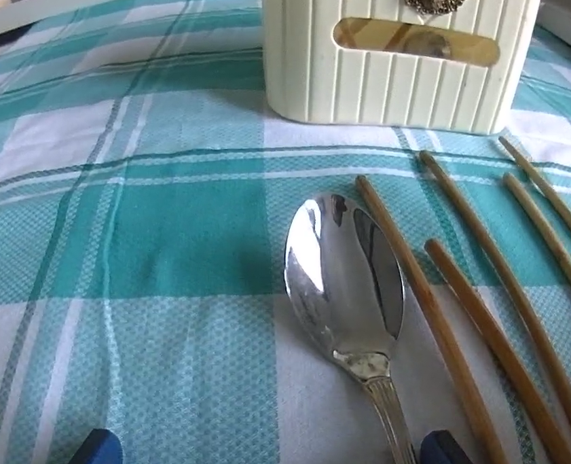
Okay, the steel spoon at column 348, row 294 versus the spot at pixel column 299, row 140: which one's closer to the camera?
I'd say the steel spoon at column 348, row 294.
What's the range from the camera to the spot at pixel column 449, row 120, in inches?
About 9.5 in from the camera.
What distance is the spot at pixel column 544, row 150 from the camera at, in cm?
Roughly 24.8 cm.
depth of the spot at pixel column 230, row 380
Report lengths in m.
The depth is 0.123 m.
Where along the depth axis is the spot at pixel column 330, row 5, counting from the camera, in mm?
The depth is 193 mm.
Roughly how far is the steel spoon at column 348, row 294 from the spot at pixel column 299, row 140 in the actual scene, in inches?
~4.7 in
